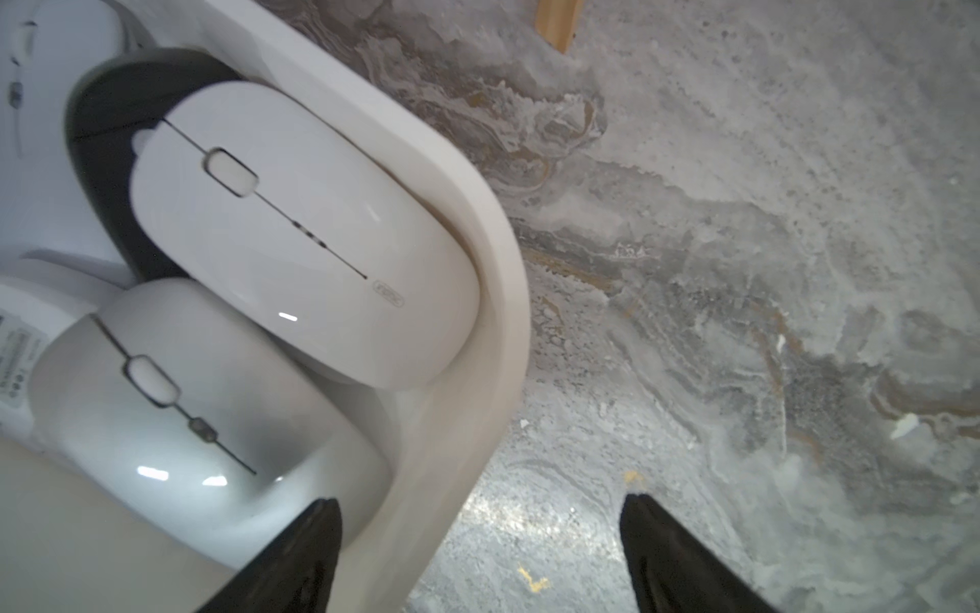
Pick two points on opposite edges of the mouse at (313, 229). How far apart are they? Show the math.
True span ≈ 5.6 cm
Edge pixels: (247, 315), (369, 158)
Span in the image = √((369 - 247)² + (315 - 158)²) = 199 px
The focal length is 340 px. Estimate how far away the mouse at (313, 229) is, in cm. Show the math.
Distance = focal length × true span / span in the image = 340 × 5.6 / 199 = 9.6 cm
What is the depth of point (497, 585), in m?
0.153
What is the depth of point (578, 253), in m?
0.142
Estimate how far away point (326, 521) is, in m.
0.086
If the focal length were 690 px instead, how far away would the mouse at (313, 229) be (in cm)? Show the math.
Distance = focal length × true span / span in the image = 690 × 5.6 / 199 = 19.4 cm
